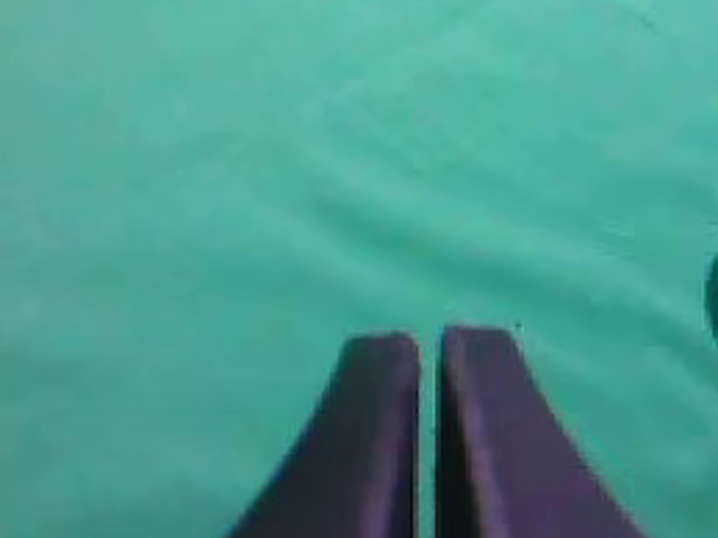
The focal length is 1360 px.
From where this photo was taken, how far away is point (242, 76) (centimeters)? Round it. 47 cm.
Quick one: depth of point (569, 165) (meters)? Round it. 0.48 m.
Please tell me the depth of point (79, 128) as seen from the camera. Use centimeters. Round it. 45 cm.
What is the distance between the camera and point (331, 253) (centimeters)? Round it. 45 cm.
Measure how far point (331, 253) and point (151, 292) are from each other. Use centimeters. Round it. 6 cm.
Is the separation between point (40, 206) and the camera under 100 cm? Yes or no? Yes.
